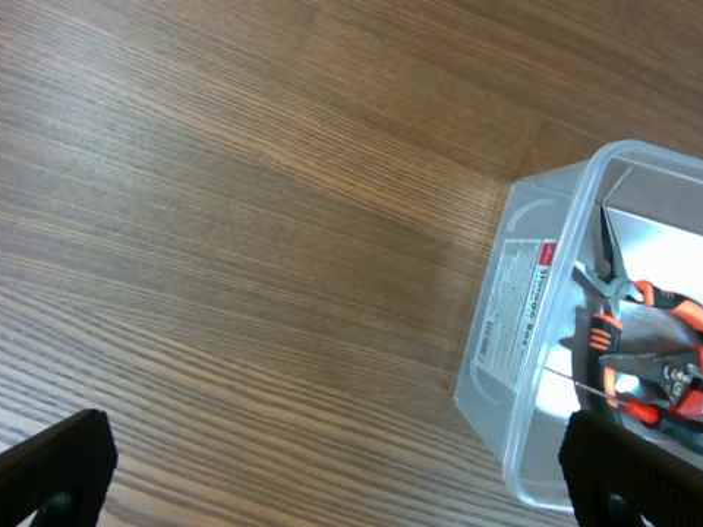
Operator: In this picture, how far from the camera is the point at (252, 409) in cm? Leave out the unit.
Robot: 30.4
Operator: Depth reading at the point at (457, 125) in cm? Leave out the unit.
Robot: 31.1
Operator: What distance separates the point at (166, 302) from the camera in cm? Leave out the unit.
Robot: 28.9
Operator: How much distance separates the camera from the point at (640, 49) in cm? Leave out the unit.
Robot: 32.9
Operator: Looking at this photo, what's the depth of the point at (298, 470) in cm? Leave out the unit.
Robot: 31.3
Operator: Tell me the distance from the viewpoint to the point at (240, 185). Use cm. Leave out the unit.
Robot: 29.0
Operator: what's the real distance the point at (84, 300) to the point at (457, 125)
Use cm. Leave out the unit.
Robot: 25.7
